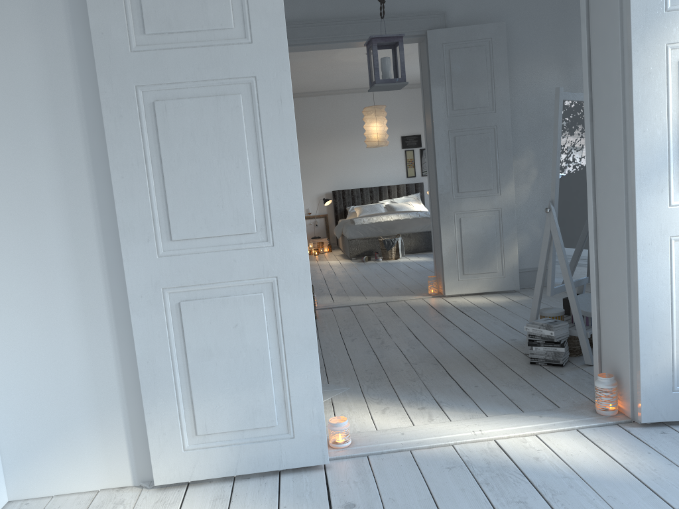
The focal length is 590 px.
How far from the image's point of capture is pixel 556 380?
301 centimetres

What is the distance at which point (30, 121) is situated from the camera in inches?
82.6

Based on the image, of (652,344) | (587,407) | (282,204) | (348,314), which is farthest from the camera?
(348,314)

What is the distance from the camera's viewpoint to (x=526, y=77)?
5.25m

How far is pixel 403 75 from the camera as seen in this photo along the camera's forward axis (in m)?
3.85

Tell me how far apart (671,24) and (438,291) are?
3.64m

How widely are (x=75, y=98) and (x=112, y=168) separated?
29cm

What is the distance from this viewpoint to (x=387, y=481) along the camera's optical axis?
2.14 metres

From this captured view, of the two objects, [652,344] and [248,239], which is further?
[652,344]

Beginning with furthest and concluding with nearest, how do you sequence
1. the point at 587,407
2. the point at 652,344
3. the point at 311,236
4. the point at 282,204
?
the point at 311,236, the point at 587,407, the point at 652,344, the point at 282,204

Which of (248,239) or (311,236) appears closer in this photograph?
(248,239)

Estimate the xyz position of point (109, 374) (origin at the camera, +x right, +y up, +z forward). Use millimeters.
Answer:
(-872, -416, 2232)

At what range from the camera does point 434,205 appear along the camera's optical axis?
5421mm

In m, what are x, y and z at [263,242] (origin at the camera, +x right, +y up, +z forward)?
(-0.28, 0.08, 2.15)

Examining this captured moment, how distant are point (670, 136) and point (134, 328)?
6.96ft

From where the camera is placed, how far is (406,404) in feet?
9.38

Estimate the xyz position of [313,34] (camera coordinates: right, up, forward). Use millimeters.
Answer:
(-224, 1974, 5019)

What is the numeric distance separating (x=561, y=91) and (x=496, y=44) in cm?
216

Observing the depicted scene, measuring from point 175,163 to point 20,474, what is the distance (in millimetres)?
1338

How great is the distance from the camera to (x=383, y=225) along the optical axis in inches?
344

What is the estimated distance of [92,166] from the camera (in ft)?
7.01

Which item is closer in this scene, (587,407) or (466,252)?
(587,407)

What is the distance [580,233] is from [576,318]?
570 mm
